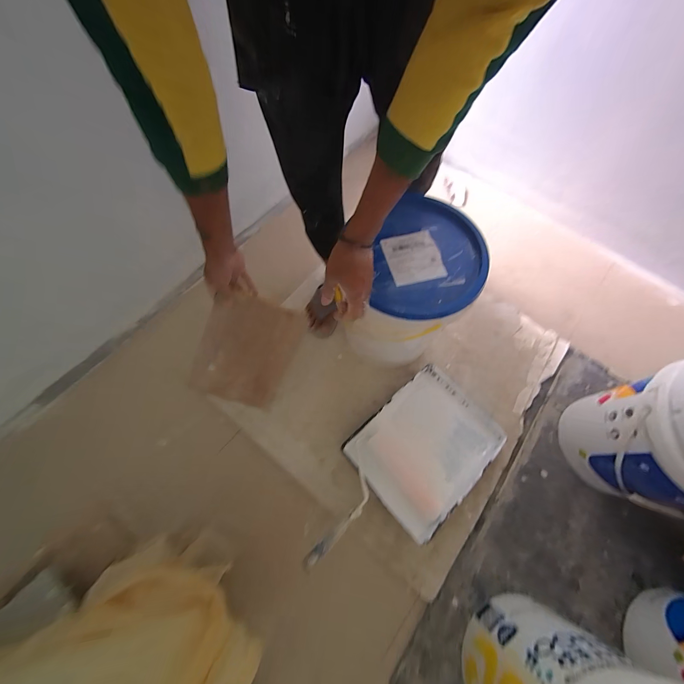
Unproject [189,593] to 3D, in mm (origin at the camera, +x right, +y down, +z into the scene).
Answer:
(-287, 474, 547)

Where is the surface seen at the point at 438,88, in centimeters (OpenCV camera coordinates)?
(9.6, -25.2, 28.9)

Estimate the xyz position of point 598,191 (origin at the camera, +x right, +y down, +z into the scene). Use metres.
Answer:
(0.941, -0.552, 1.067)

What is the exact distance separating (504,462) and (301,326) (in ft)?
2.16

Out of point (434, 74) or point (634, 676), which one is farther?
point (634, 676)

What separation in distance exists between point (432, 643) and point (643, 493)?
0.57 meters

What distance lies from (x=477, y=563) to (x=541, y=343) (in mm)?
650

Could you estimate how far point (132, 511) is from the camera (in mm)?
772

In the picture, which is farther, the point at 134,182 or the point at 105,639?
the point at 134,182

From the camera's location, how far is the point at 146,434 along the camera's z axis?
854 millimetres

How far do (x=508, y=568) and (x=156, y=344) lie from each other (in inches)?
45.71

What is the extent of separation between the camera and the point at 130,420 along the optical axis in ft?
2.81

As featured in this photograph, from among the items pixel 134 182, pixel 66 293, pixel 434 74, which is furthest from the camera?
pixel 134 182

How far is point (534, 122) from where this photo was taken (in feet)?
3.44

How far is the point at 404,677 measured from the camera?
0.64m

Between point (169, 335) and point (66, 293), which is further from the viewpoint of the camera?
point (169, 335)

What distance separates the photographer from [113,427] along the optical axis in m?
0.84

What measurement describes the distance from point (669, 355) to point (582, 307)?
26.9 cm

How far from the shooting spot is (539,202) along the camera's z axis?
1.10 metres

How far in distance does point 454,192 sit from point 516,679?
1360mm

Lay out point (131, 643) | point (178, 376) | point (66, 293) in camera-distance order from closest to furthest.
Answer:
point (131, 643) < point (66, 293) < point (178, 376)

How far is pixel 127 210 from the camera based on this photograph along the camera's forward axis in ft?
2.57

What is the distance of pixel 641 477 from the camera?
609mm
